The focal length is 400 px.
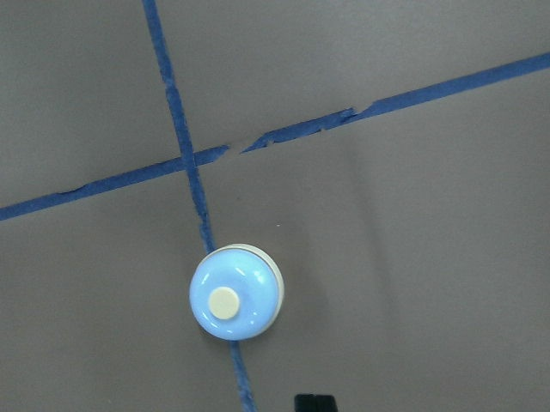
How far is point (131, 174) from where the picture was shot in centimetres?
30.4

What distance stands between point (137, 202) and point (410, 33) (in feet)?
0.76

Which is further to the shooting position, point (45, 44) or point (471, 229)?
point (45, 44)

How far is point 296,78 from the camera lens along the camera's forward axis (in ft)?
0.94

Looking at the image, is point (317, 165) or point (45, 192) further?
point (45, 192)

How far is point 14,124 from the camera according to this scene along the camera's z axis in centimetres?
32.0

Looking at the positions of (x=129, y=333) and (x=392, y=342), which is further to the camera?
(x=129, y=333)

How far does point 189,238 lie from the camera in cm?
29.6

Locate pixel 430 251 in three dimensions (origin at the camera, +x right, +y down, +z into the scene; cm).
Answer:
(10.5, 3.2, 27.0)

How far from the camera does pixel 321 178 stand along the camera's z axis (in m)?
0.28

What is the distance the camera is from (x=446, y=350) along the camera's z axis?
268 mm

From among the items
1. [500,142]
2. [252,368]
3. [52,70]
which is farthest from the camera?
[52,70]

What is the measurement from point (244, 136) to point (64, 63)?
0.518 feet

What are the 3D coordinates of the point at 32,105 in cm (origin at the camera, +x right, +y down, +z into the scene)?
(-19.5, -8.0, 31.7)

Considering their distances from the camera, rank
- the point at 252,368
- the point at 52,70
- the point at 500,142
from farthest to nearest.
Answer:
the point at 52,70
the point at 252,368
the point at 500,142

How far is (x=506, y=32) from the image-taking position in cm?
26.5

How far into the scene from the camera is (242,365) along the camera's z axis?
11.39 inches

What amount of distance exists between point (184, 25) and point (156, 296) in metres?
0.21

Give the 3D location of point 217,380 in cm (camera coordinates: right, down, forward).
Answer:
(-4.3, 13.0, 29.2)

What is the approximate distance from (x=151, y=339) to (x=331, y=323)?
5.35 inches

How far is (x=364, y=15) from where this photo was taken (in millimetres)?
279

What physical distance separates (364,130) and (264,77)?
82 millimetres

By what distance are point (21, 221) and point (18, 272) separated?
42 millimetres
